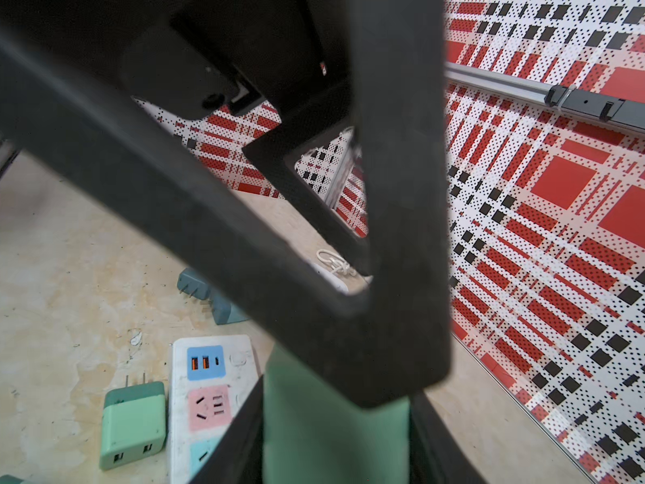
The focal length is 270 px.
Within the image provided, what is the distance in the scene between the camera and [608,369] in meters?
0.435

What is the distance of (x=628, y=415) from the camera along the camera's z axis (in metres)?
0.417

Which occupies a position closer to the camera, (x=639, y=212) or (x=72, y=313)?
(x=72, y=313)

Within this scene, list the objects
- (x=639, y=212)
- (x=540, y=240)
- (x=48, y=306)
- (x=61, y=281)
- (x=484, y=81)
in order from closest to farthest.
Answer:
(x=48, y=306) → (x=61, y=281) → (x=639, y=212) → (x=540, y=240) → (x=484, y=81)

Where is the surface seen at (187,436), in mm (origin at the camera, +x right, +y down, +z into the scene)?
(-106, 143, 217)

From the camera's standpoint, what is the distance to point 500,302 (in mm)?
562

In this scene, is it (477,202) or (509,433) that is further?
(477,202)

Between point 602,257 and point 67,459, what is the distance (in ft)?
2.319

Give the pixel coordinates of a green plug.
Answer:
(335, 418)

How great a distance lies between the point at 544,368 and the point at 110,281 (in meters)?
0.719

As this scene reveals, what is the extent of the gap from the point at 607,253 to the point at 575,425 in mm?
285

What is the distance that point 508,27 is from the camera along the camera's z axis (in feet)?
1.808

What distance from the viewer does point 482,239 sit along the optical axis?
1.939 feet

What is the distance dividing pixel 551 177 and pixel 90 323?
0.726 meters

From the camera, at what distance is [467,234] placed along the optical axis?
0.617 meters

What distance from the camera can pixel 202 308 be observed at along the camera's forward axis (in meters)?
0.361

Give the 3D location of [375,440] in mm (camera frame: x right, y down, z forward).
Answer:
(14, 49, 73)

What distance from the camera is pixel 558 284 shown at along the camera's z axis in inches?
19.18
